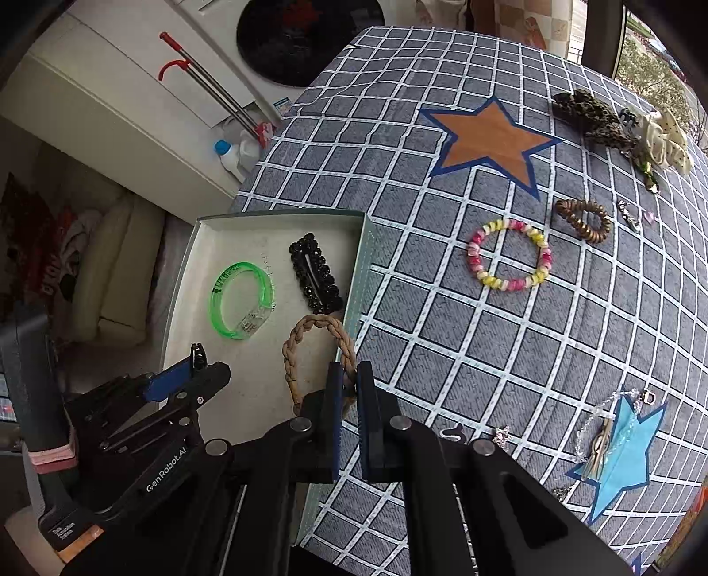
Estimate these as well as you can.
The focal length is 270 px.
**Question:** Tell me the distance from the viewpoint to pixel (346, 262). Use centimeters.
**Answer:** Estimated at 23.6 centimeters.

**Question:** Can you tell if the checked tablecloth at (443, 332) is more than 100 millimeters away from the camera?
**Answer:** yes

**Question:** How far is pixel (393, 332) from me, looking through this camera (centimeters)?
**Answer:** Close to 21.3 centimeters.

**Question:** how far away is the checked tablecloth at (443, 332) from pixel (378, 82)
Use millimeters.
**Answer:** My estimate is 329 millimeters.

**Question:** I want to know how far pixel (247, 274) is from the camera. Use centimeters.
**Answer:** The camera is 27.1 centimeters from pixel (247, 274).

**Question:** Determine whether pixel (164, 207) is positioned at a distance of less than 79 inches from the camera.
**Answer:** yes

